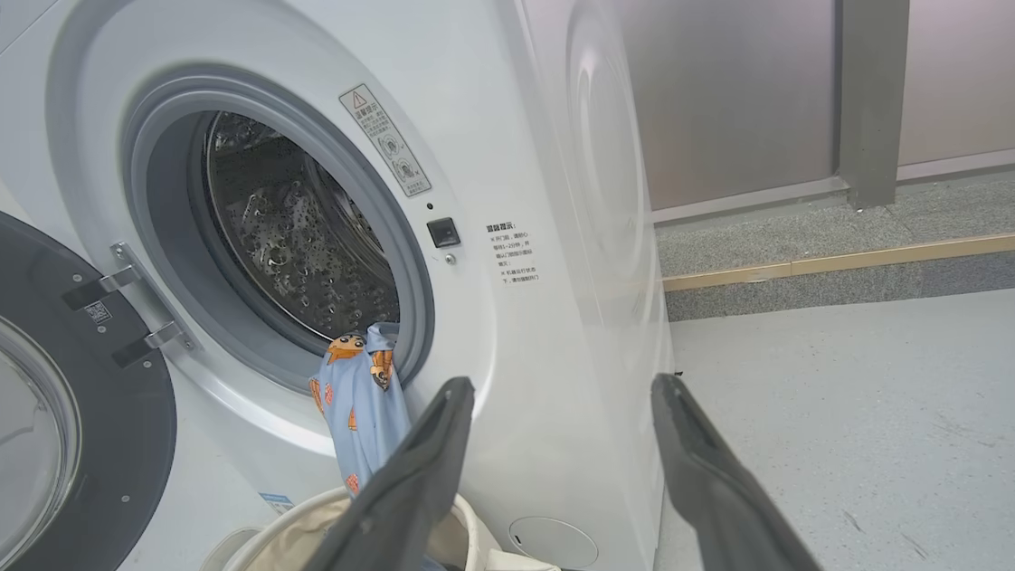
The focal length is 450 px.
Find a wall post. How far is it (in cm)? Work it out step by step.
Location: (868, 90)
Opposite edges: (834, 105), (902, 105)
Span in pixels = 902 - 834 = 68 px
True span ≈ 13.9 cm
Distance from the camera = focal length * true span / span in pixels = 450 * 13.9 / 68 = 92.0 cm
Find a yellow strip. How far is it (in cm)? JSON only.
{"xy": [892, 254], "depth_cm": 87.4}
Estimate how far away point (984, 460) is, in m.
0.583
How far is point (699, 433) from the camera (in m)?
0.091
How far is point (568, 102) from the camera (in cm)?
36.0
